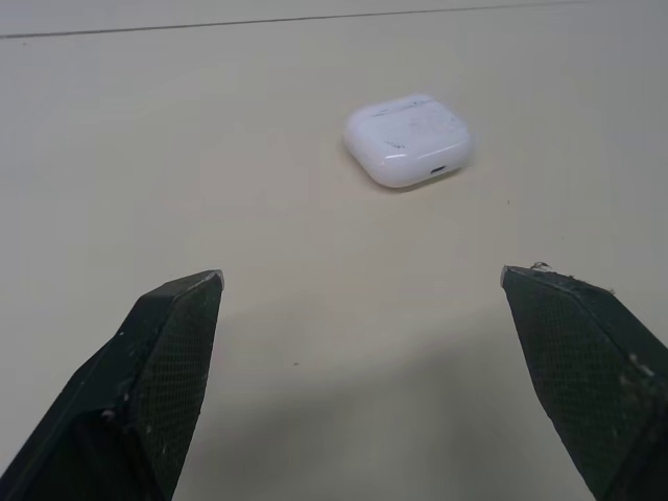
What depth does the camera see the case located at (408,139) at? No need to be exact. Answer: 17 cm
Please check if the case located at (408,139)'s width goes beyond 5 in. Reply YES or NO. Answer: NO
